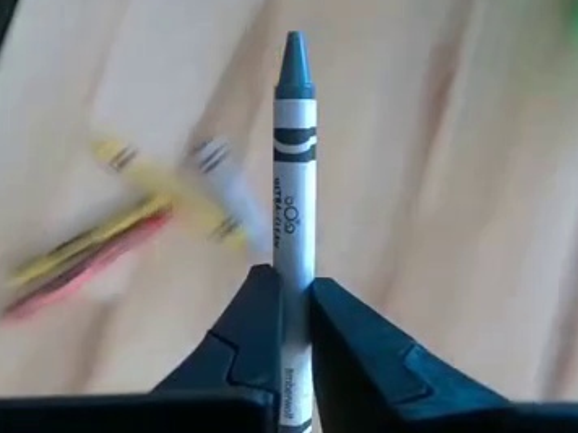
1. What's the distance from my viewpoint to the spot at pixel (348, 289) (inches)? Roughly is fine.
11 in
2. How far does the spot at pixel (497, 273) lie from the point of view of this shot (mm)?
281 mm
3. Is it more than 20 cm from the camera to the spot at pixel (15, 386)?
yes
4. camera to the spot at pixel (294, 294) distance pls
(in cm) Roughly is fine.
10 cm
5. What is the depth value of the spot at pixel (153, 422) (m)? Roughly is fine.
0.03 m
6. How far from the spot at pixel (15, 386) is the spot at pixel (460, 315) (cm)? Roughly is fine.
22 cm
